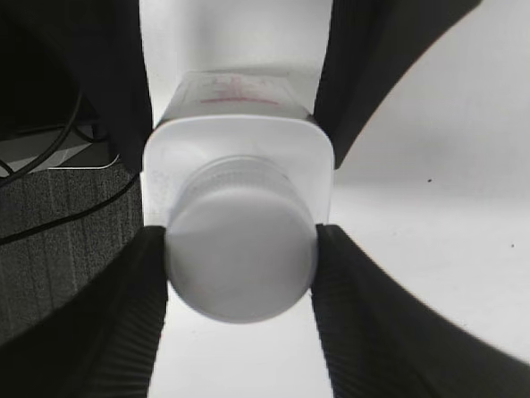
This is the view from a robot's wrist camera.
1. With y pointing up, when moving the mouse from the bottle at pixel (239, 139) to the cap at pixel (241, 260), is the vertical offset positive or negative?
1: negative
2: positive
1: negative
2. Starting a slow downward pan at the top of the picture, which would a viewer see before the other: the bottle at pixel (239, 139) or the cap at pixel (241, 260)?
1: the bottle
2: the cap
1: the bottle
